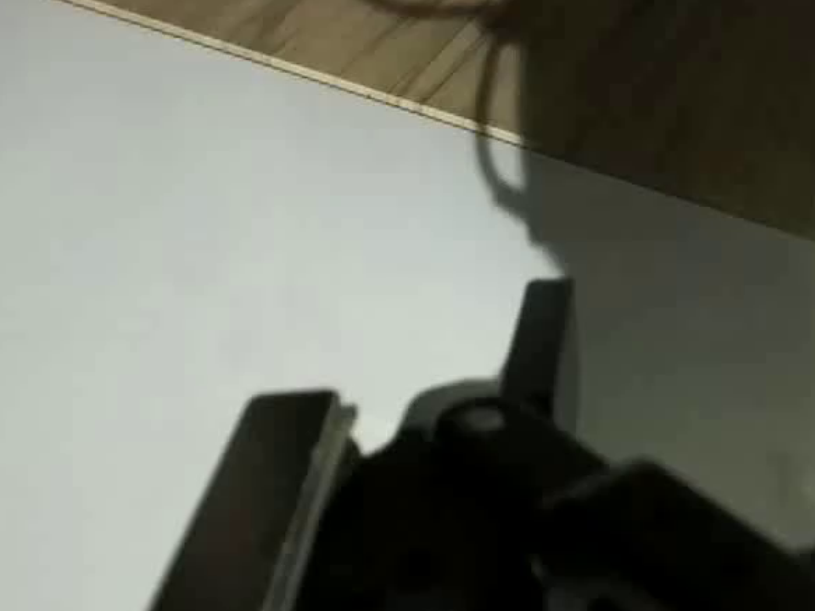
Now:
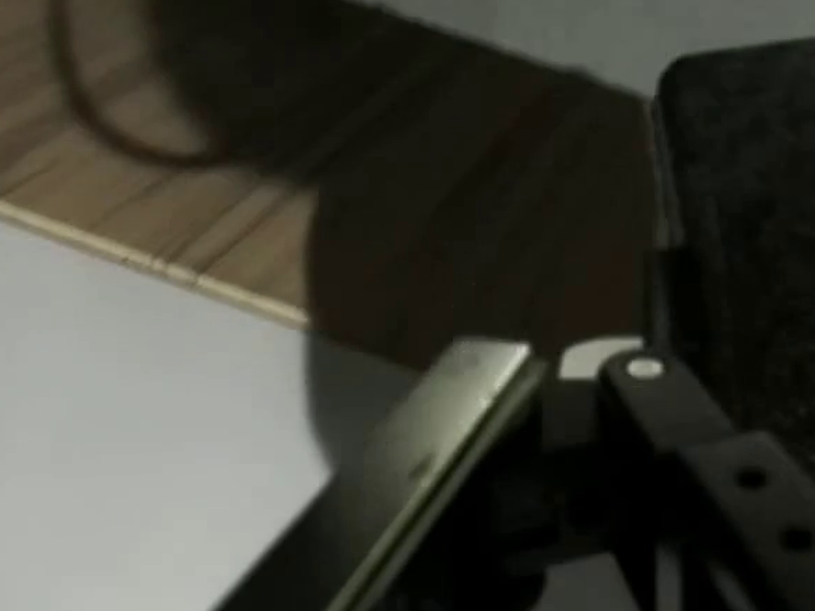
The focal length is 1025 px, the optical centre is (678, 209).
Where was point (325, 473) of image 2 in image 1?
[537, 240]
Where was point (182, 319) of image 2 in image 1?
[419, 135]
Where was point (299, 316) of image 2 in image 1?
[511, 137]
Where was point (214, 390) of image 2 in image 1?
[451, 185]
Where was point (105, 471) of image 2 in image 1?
[387, 239]
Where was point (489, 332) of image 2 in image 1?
[651, 139]
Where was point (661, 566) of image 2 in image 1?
on the gripper
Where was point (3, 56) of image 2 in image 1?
out of view
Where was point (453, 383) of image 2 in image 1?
on the gripper
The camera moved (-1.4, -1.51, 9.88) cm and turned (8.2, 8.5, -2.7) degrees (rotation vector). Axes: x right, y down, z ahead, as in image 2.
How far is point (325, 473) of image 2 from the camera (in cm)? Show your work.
Match in image 1: (537, 240)
Lens distortion: small
Corrected for the turn = (537, 240) rotated by (-8.2, -8.5, 2.7) degrees = (369, 381)
Parallax in y = 381 - 473 = -92 px
Pixels from centre = 381 - 209 = 172 px
Depth = (focal length × move down - pixels from centre × move ahead) / parallax = (1025 × (-1.51) - 172 × 9.88) / (-92) = (-1547.75 - 1699.36) / (-92) = -3247.11 / (-92) = 35.3 cm
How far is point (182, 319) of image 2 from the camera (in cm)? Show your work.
Match in image 1: (419, 135)
Lens distortion: small
Corrected for the turn = (419, 135) rotated by (-8.2, -8.5, 2.7) degrees = (250, 266)
Parallax in x = 250 - 182 = 68 px
Pixels from centre = 250 - 678 = -428 px
Depth = (focal length × move right - pixels from centre × move ahead) / parallax = (1025 × (-1.4) - (-428) × 9.88) / 68 = (-1435 - (-4228.64)) / 68 = 2793.64 / 68 = 41.1 cm
